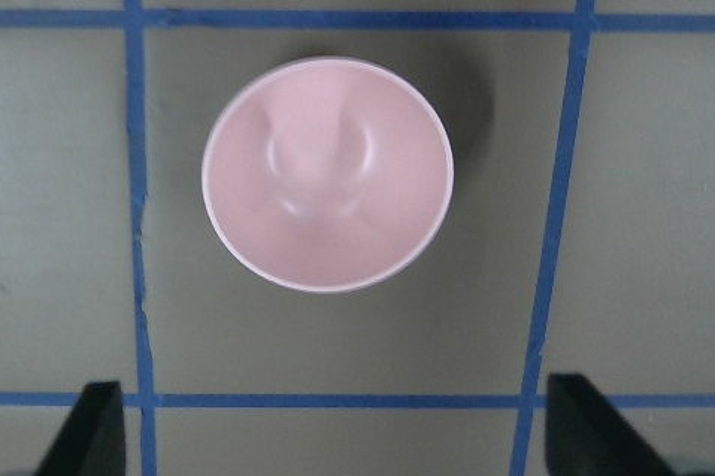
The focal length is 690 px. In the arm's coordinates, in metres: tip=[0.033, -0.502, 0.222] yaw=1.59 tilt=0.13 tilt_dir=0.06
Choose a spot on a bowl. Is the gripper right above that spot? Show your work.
Bowl: at (327, 157)
Going straight down, the gripper lands at: (300, 153)
Error right in the image ~ 0.015 m
Error up in the image ~ -0.003 m
Image right, in the arm's axes = (cos(yaw), sin(yaw)) = (cos(1.59), sin(1.59)) = (-0.019, 1.000)
Image up, in the arm's axes = (-sin(yaw), cos(yaw)) = (-1.000, -0.019)
Move = error right * image right + error up * image up = 0.015 * (-0.019, 1.000) + (-0.003) * (-1.000, -0.019) = (0.003, 0.015) m
New position = tip + move = (0.033, -0.502) + (0.003, 0.015) = (0.036, -0.487) m
Length of the move = sqrt(0.003**2 + 0.015**2) = 0.015 m
Lined up (within 0.02 m)? 0.015 < 0.02, so yes
